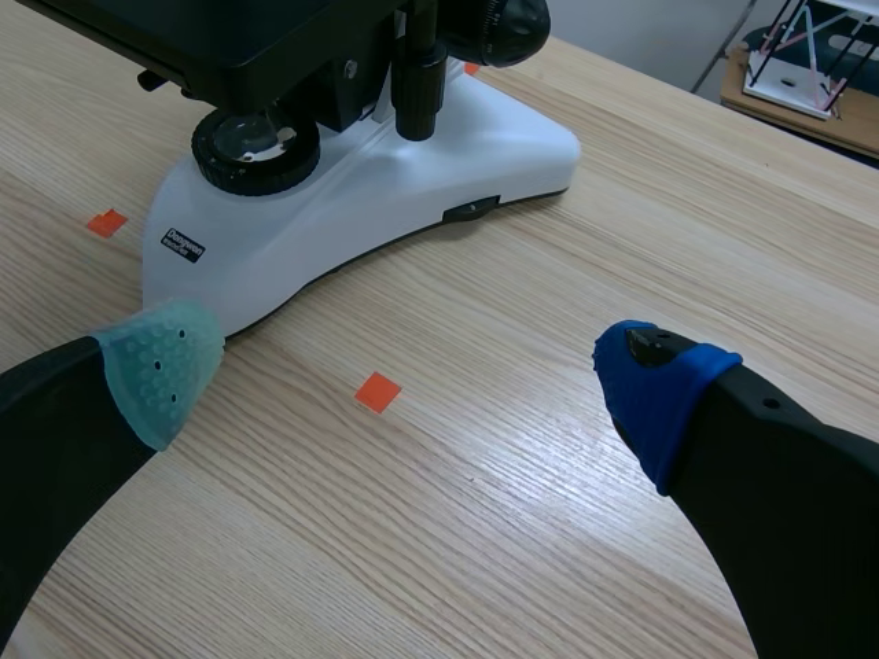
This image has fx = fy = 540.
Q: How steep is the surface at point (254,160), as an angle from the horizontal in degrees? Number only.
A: 4
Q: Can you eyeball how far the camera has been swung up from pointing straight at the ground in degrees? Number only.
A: 31
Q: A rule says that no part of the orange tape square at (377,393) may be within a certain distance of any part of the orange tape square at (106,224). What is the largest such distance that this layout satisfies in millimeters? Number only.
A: 195
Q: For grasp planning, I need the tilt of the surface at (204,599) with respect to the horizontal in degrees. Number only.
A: 0
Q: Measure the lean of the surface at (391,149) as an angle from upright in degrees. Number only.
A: 64
